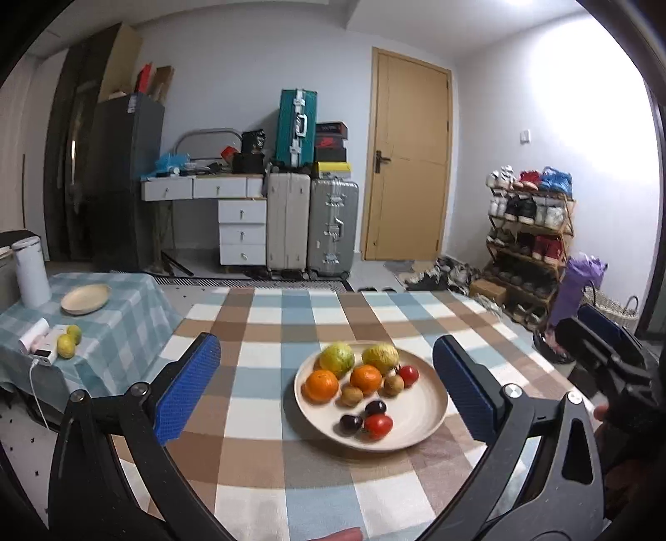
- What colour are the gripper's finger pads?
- The gripper's finger pads are blue.
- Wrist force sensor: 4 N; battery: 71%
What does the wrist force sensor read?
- The wrist force sensor reads 4 N.
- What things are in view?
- Fruit, plates, tables, suitcases, shoes, a desk, a door
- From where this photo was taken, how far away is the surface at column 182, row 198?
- About 6 ft from the camera.
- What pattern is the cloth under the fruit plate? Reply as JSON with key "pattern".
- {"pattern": "checked"}
